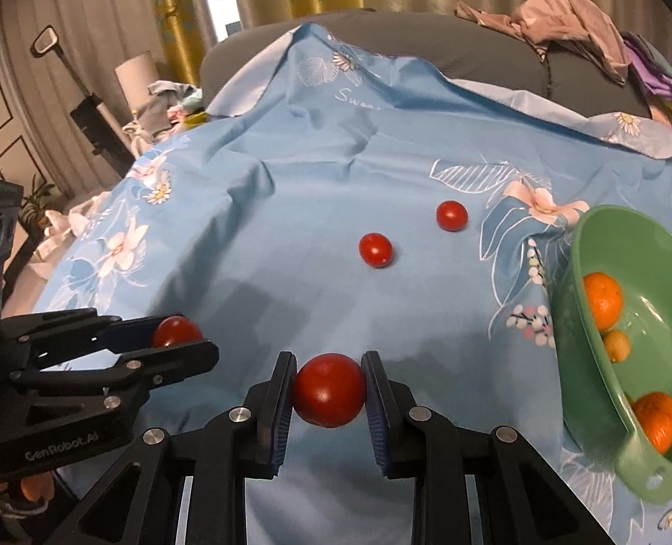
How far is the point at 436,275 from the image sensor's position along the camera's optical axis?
0.220 metres

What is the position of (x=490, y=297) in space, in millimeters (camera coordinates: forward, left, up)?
(199, -117, -18)

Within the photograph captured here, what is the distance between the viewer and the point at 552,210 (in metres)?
0.222

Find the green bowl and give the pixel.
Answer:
(580,253)

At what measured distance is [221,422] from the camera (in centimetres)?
7.0

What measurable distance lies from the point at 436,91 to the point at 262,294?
18.18 inches

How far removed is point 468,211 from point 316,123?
0.278 meters

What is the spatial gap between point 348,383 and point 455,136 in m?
0.398

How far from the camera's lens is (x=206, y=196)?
0.946 ft

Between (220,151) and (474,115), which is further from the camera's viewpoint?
(474,115)

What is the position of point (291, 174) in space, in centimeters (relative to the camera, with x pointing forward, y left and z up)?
(31.0, 4.9, 11.0)

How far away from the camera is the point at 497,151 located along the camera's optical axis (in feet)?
1.093

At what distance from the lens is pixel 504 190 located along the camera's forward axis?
0.243 m

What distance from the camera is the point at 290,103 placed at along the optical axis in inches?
17.93

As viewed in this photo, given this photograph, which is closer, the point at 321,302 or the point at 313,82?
the point at 321,302

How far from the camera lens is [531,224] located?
19.5 cm

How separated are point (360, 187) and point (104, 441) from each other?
29.1 centimetres

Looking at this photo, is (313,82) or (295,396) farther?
(313,82)
